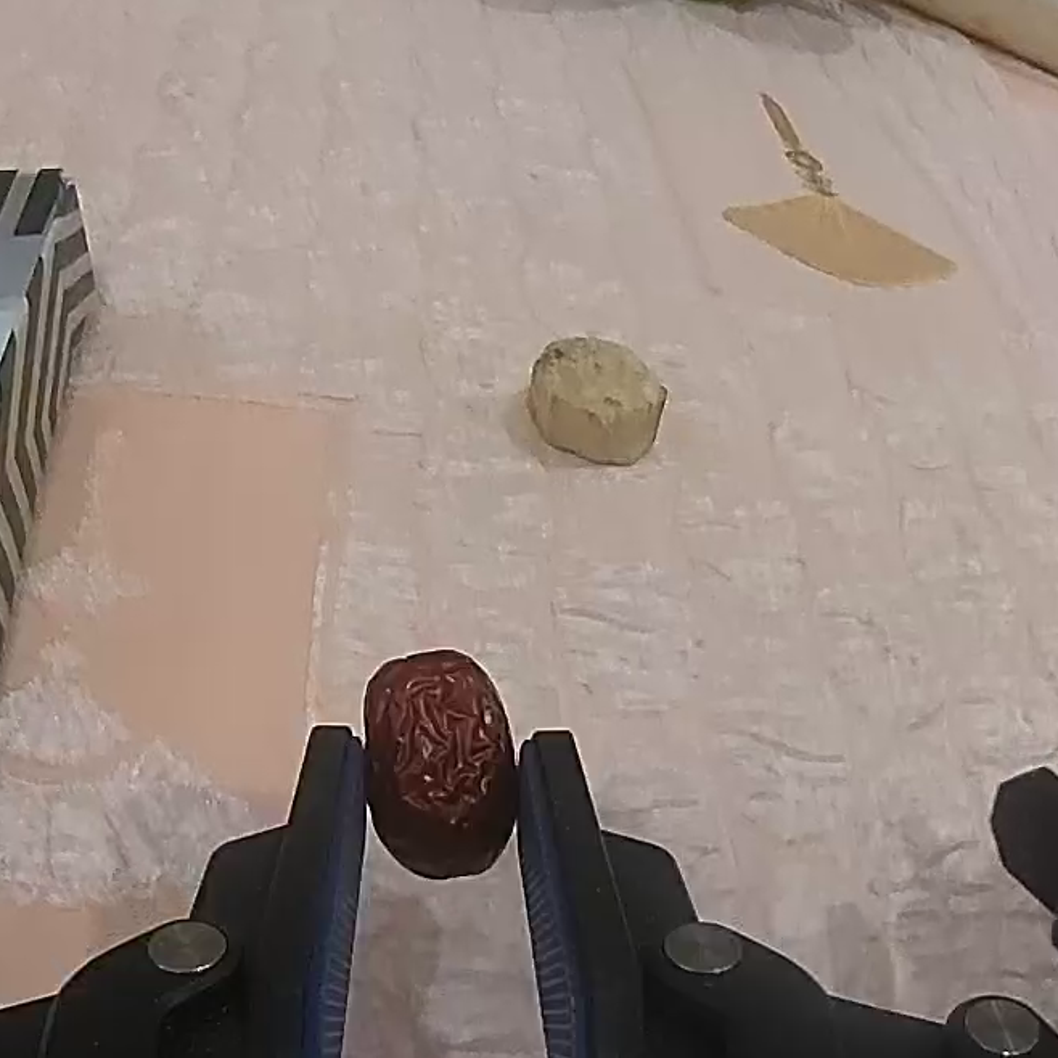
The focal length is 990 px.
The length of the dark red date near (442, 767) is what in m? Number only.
0.028
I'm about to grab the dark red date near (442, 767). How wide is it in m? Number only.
0.017
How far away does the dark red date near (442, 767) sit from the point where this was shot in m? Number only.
0.113
